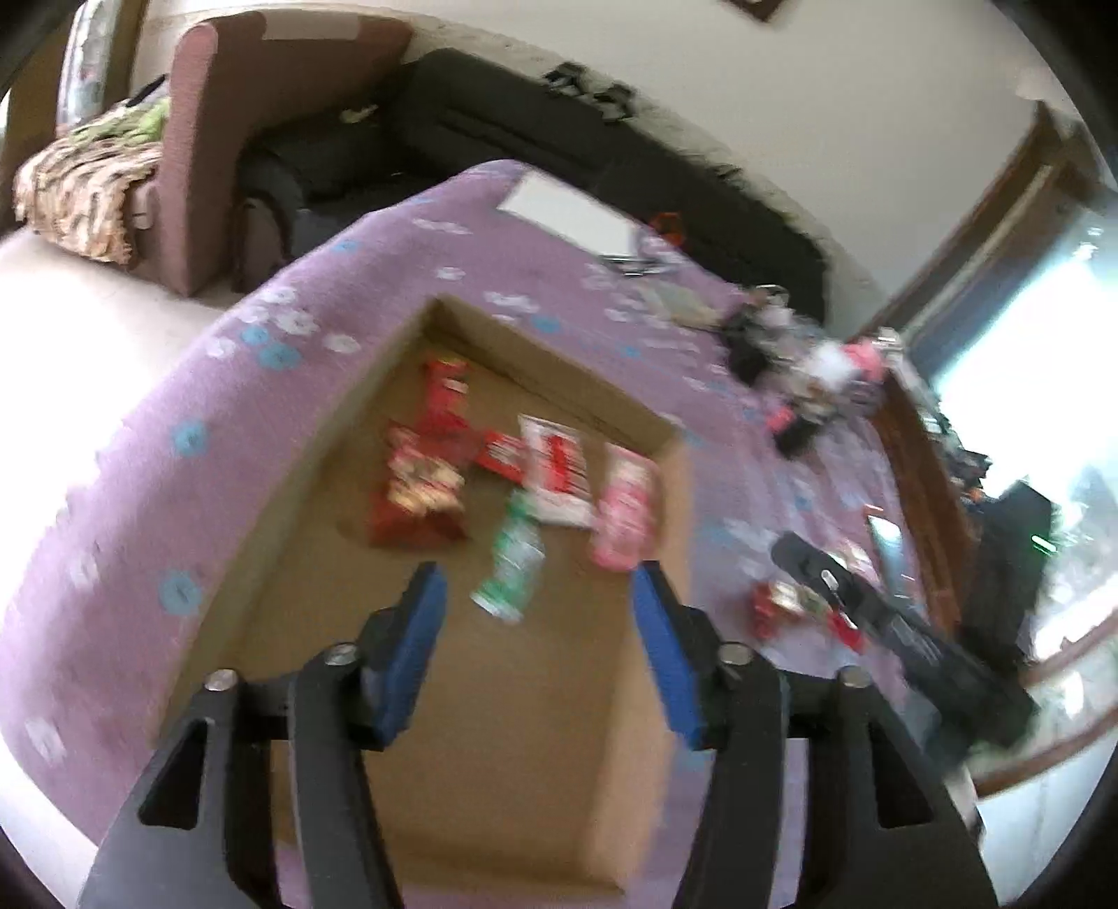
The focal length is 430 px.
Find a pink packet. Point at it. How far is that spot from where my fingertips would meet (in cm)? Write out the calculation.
Where the fingertips would meet: at (537, 571), depth ≈ 13.1 cm
Pink packet: at (622, 528), depth ≈ 25.8 cm
Ahead = object depth - fingertip depth = 25.8 - 13.1 = 12.7 cm
Right of the fingertips ≈ 5.2 cm
Down from the fingertips ≈ 0.8 cm
Total distance = √(ahead² + right² + down²) = √(12.7² + 5.2² + 0.8²) = 13.7 cm
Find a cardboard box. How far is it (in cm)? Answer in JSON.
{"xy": [525, 777], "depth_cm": 16.4}
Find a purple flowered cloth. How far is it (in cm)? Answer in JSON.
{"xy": [172, 456], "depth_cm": 16.0}
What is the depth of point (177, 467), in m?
0.159
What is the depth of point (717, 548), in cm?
31.2
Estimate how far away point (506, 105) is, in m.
1.100
